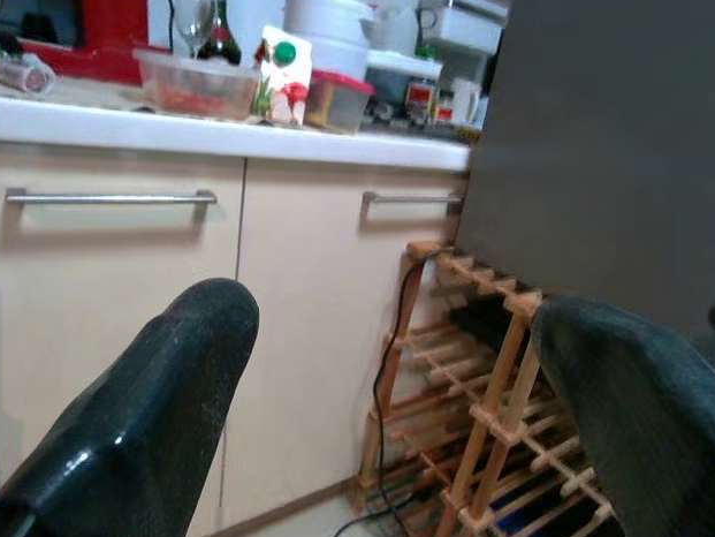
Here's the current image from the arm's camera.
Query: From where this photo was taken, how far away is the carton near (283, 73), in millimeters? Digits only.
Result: 626
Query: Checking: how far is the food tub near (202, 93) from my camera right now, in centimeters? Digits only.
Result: 55.1
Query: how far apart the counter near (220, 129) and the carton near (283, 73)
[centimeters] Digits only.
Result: 13.4
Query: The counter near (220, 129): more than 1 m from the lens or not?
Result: no
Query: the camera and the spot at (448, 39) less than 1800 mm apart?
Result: yes
